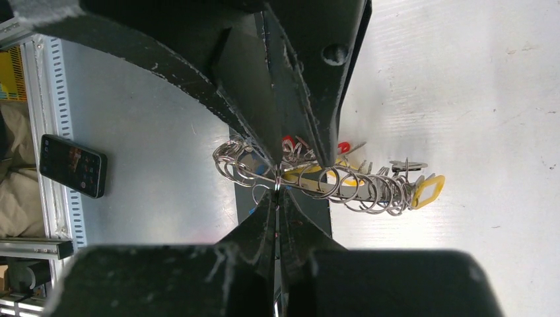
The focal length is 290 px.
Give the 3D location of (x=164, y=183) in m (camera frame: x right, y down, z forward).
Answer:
(-0.178, 0.035, 0.438)

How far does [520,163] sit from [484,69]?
0.097 metres

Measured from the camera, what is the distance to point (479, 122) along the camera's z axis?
11.07 inches

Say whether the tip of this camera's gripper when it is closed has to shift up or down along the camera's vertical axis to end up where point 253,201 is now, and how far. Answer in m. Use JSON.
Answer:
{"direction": "down", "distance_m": 0.035}

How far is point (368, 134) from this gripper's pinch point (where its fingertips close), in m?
0.205

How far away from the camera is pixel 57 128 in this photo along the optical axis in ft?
1.740

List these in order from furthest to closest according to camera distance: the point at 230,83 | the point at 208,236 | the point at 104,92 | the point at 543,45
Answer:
the point at 104,92 → the point at 208,236 → the point at 543,45 → the point at 230,83

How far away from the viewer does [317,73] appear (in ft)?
0.281

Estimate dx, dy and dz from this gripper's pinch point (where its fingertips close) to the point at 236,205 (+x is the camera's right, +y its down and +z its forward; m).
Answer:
(-0.060, 0.044, 0.243)

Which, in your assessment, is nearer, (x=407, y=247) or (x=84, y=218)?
(x=407, y=247)

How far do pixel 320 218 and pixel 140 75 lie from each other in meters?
0.349

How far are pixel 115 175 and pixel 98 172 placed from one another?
0.028 metres

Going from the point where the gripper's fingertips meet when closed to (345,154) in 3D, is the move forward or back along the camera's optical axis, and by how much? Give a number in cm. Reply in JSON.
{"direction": "forward", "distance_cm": 18.2}

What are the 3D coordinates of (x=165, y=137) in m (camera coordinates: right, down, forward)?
(-0.175, -0.035, 0.432)

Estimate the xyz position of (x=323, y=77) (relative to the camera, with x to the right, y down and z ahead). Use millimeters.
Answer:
(13, -26, 87)

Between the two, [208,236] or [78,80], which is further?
[78,80]

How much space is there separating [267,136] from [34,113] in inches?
25.02

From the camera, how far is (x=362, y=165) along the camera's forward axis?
12.79 inches

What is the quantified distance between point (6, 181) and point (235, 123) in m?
0.753

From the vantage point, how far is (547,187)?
0.867 feet

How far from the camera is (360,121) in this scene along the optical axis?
1.060 ft

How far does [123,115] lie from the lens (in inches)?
18.25

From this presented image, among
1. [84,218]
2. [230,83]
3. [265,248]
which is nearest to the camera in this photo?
[265,248]

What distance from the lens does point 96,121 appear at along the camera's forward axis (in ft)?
1.601

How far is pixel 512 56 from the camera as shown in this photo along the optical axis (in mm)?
268

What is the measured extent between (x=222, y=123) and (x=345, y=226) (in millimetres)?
209

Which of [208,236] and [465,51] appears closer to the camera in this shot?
[465,51]
